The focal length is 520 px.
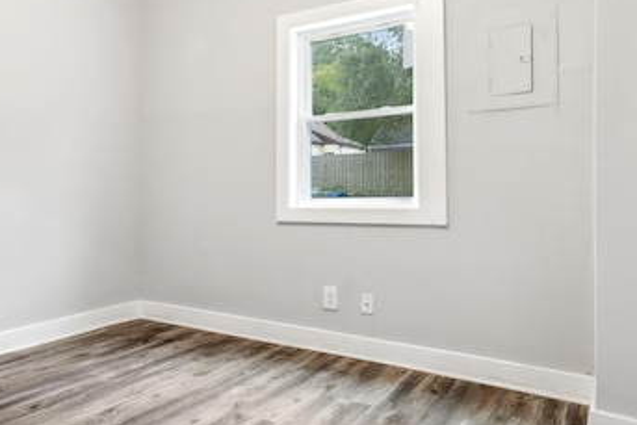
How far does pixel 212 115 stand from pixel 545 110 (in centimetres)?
197

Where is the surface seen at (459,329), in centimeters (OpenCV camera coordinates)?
(69, 60, 293)

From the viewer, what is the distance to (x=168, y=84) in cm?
370

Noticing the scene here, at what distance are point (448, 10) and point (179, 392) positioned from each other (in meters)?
2.40

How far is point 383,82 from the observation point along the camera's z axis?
318 centimetres

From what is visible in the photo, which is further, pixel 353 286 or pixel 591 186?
pixel 353 286

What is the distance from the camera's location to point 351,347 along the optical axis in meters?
3.15

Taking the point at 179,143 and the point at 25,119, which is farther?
the point at 179,143

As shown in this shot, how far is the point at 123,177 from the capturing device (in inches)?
145

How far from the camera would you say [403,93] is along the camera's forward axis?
312 centimetres

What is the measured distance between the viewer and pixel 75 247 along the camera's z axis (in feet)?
10.7

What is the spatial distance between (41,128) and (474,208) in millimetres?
2567

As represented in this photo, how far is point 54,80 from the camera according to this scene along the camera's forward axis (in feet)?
10.1

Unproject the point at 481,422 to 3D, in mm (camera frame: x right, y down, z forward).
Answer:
(638, 860, 2375)

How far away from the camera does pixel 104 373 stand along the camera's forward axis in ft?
8.44

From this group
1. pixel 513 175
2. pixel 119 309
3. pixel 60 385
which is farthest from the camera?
pixel 119 309

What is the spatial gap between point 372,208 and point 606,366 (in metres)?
1.28

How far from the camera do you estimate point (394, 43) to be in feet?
10.3

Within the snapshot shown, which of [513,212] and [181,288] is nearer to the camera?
[513,212]

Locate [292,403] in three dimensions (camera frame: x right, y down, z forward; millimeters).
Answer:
(-138, 861, 2411)

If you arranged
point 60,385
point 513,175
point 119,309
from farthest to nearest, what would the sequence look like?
point 119,309 → point 513,175 → point 60,385

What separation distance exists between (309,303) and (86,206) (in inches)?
64.4

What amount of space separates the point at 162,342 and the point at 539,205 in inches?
88.3
